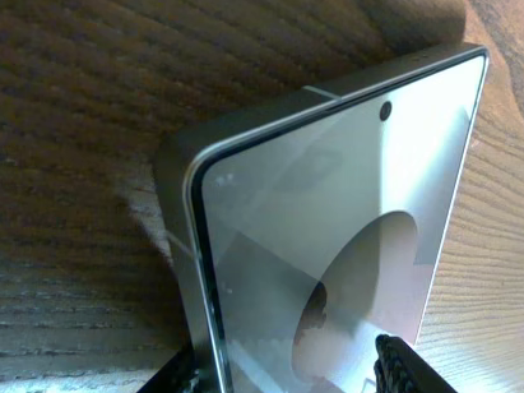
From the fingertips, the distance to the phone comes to 0.045 m.
